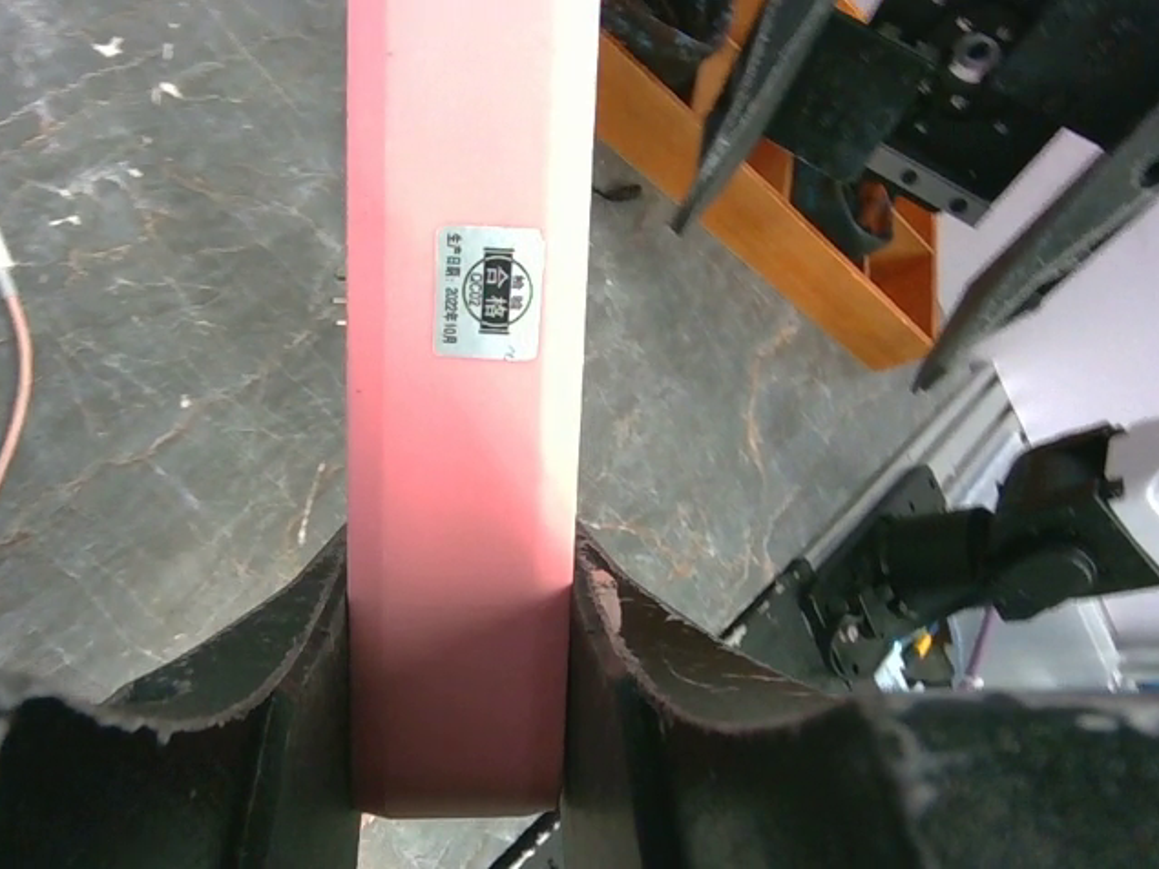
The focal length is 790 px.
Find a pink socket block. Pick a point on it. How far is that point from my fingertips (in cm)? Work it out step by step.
Where the fingertips would meet: at (460, 532), depth ~ 14.9 cm
Pink socket block: at (471, 64), depth ~ 9.4 cm
Forward = object depth - fingertip depth = 9.4 - 14.9 = -5.5 cm
Right of the fingertips ~ 0.2 cm
Down from the fingertips ~ -6.3 cm
Straight-line distance = sqrt(forward**2 + right**2 + down**2) = sqrt((-5.5)**2 + 0.2**2 + (-6.3)**2) = 8.4 cm
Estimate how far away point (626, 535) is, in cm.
39.3
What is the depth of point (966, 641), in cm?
55.3
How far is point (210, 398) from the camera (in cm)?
28.9
